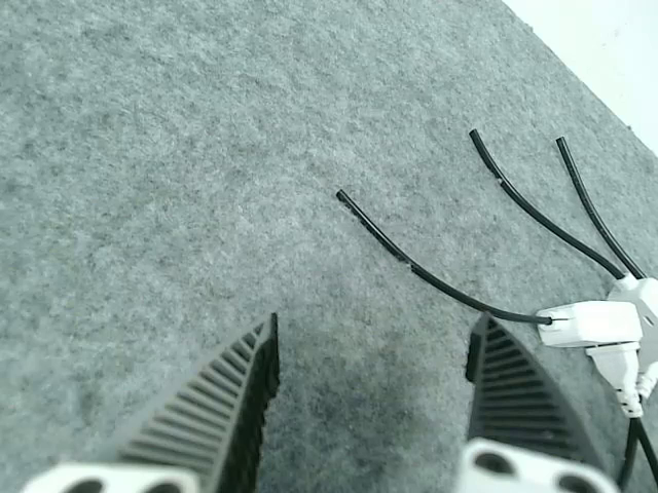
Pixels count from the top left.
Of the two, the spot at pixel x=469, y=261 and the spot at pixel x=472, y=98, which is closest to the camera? spot at pixel x=469, y=261
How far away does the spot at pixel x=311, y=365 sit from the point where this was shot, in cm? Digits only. 18.3
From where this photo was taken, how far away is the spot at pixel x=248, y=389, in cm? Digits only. 9.3
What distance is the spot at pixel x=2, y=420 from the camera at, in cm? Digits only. 13.1
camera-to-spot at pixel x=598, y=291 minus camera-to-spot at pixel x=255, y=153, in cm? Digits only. 8.7
